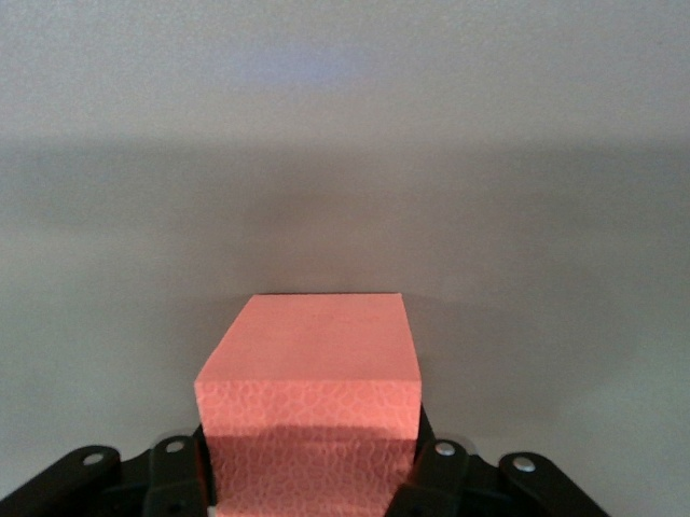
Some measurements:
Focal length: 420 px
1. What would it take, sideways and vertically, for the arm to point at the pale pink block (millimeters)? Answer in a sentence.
To center the pale pink block on the tool axis, the gripper moves 0 mm left and 34 mm up.
